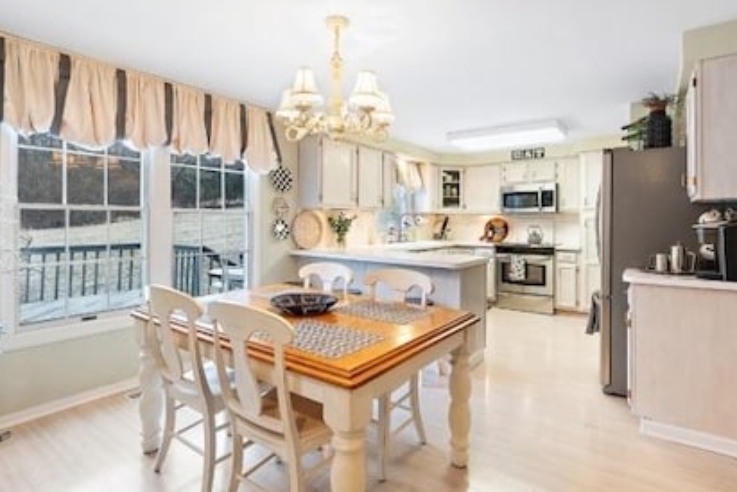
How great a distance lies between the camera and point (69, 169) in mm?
3050

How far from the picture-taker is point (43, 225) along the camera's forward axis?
116 inches

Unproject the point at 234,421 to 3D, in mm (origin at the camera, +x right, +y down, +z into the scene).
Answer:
(-579, 743, 1911)

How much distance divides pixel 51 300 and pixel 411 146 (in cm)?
456

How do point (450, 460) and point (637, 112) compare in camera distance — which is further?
point (637, 112)

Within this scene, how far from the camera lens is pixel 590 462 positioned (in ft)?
7.88

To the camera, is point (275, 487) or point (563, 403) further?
point (563, 403)

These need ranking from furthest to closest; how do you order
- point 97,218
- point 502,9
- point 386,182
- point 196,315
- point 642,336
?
point 386,182 > point 97,218 > point 642,336 > point 502,9 > point 196,315

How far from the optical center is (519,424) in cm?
281

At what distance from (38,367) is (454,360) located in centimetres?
270

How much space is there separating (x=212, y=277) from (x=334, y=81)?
2488 millimetres

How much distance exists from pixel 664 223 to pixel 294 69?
9.32 feet

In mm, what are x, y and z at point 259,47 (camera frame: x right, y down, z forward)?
(-712, -1301, 2736)

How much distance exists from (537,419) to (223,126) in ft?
11.0

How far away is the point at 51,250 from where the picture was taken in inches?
118

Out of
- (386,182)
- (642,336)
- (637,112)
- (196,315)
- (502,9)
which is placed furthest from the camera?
(386,182)

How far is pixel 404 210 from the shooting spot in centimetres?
657

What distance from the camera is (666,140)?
307 cm

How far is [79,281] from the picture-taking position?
10.4 feet

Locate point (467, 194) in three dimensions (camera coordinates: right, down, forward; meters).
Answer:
(1.57, -0.84, 6.83)

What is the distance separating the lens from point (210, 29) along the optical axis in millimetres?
2487

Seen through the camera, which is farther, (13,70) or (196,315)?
(13,70)

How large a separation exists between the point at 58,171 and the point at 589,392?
4170 mm
